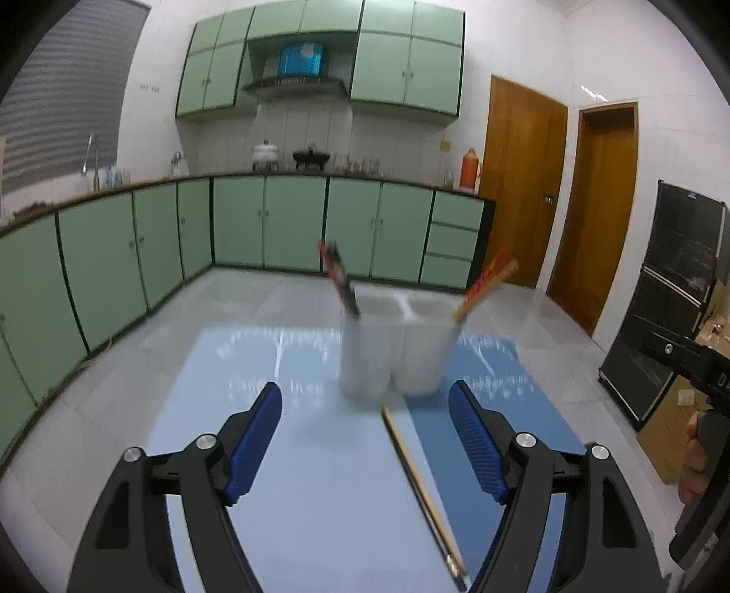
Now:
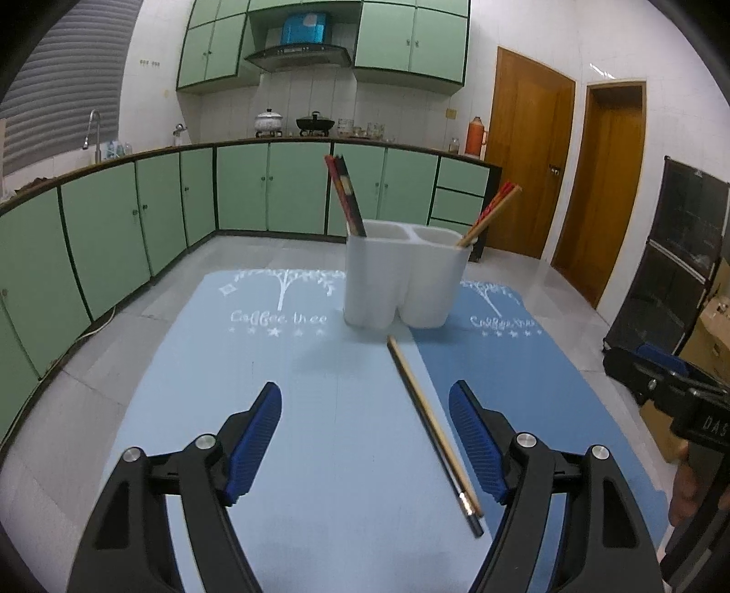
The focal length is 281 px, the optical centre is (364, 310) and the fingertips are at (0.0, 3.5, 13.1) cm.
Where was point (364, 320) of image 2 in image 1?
[359, 389]
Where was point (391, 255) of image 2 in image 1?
[385, 333]
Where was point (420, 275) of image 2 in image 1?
[414, 346]
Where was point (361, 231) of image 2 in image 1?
[355, 310]
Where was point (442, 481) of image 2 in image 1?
[430, 545]
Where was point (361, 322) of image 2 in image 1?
[356, 391]
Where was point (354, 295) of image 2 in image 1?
[350, 368]
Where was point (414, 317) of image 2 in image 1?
[407, 381]
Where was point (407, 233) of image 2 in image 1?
[401, 307]
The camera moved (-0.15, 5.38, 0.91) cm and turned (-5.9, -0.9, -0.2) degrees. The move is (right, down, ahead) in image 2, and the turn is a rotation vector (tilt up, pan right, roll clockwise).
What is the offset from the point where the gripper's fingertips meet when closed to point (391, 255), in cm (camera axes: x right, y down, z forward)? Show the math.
Match in image 1: (385, 333)
Lens distortion: small
Without the rotation = (385, 333) rotated by (5.9, 0.9, 0.2) degrees = (389, 304)
Parallax in y = 304 - 255 = 49 px
Pixels from centre = 304 - 310 = -6 px
Depth = (focal length * move down - pixels from centre * move ahead) / parallax = (281 * 5.38 - (-6) * 0.91) / 49 = (1511.78 - (-5.46)) / 49 = 1517.24 / 49 = 31.0 cm
Right of the camera = (x - centre x) * depth / focal length = (391 - 364) * 31.0 / 281 = 3.0 cm
Down from the camera = (y - centre y) * depth / focal length = (255 - 310) * 31.0 / 281 = -6.1 cm
From the fingertips = (right, down, depth) - fingertips = (3.0, -6.1, 31.0) - (0.0, 3.5, 13.1) = (3.0, -9.6, 17.9) cm
Would closing now pinch that exact spot? no
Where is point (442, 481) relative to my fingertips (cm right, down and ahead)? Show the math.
Match in image 1: (430, 545)
Lens distortion: too large to triangulate
Depth by eye ≈ 19.2 cm
Right of the camera ≈ 6.4 cm
Down from the camera ≈ 14.1 cm
From the fingertips = (right, down, depth) - fingertips = (6.4, 14.1, 19.2) - (0.0, 3.5, 13.1) = (6.4, 10.6, 6.1) cm
Would closing now pinch that exact spot? no
